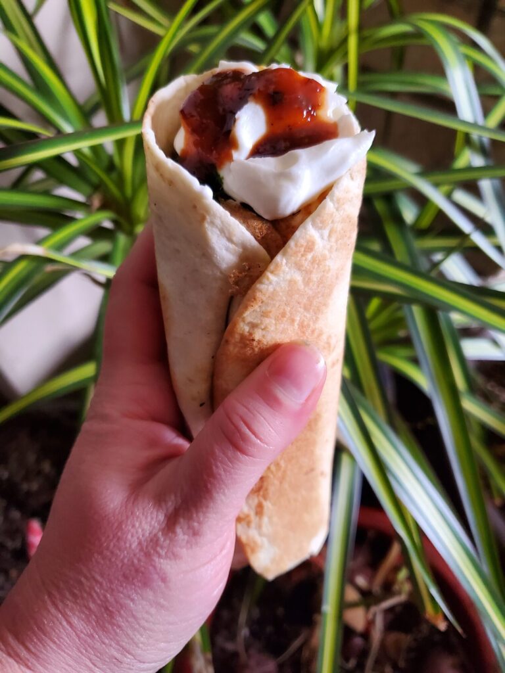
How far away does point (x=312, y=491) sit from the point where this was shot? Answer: Approx. 0.304 m
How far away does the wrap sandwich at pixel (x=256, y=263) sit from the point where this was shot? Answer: Approx. 0.213 m
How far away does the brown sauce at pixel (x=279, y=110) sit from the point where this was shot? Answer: Approx. 0.206 m
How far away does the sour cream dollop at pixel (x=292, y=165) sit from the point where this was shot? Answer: Approx. 0.202 m
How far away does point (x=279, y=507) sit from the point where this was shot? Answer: Approx. 0.296 m
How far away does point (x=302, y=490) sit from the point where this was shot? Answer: Approx. 0.299 m
